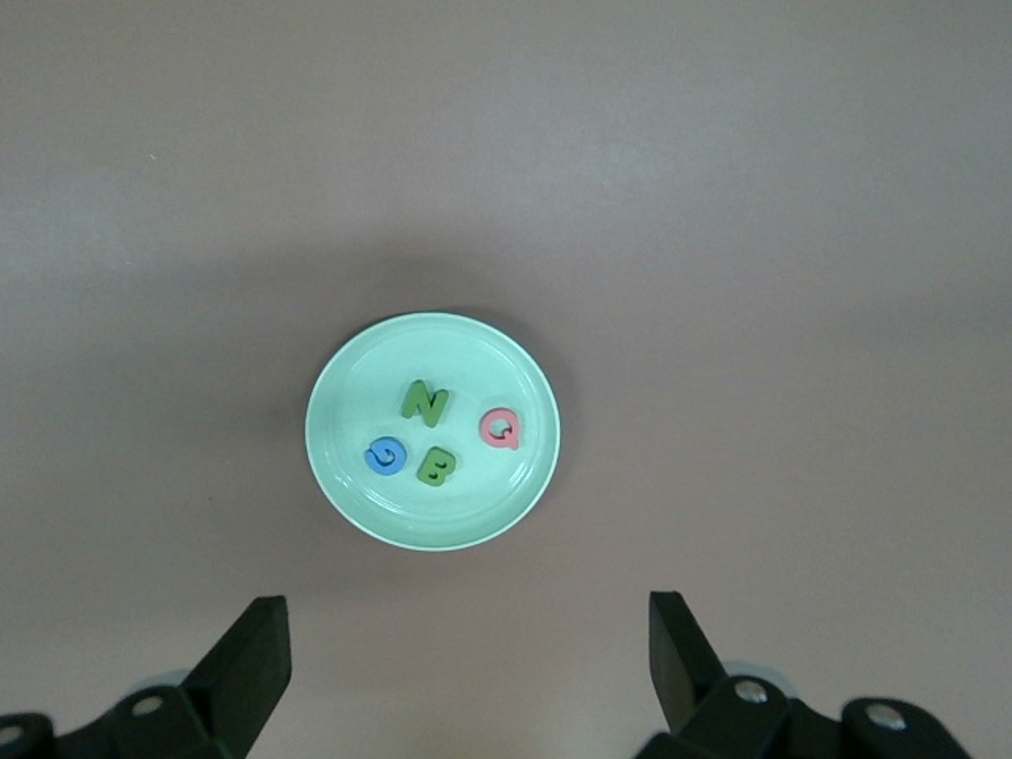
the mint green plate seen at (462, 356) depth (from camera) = 484 millimeters.
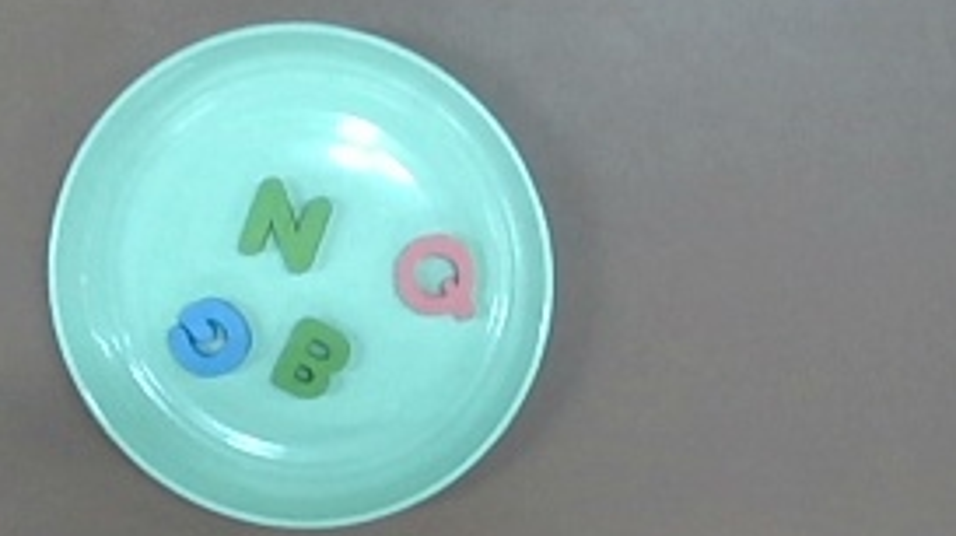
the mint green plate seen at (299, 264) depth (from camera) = 551 millimeters.
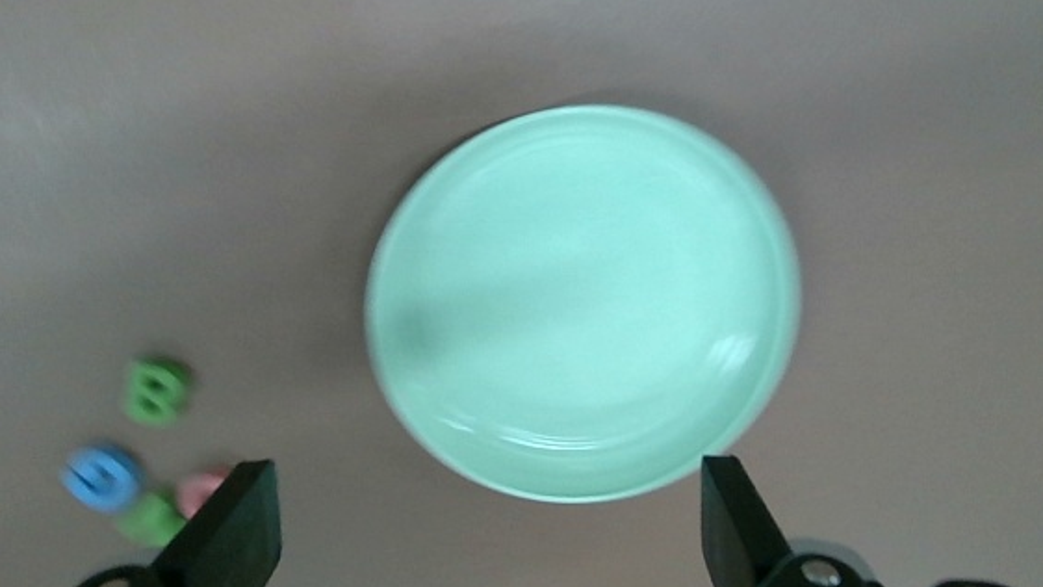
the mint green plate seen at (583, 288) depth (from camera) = 353 millimeters.
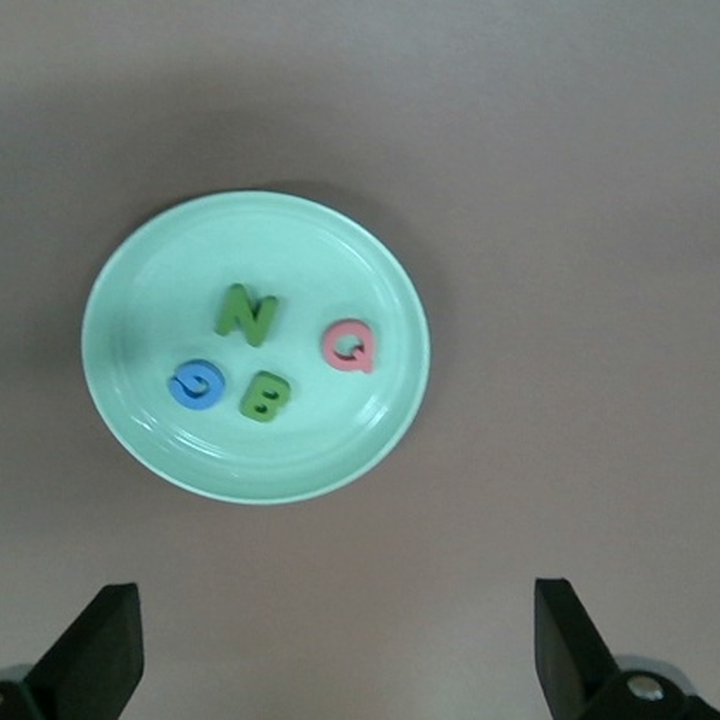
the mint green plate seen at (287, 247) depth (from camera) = 384 millimeters.
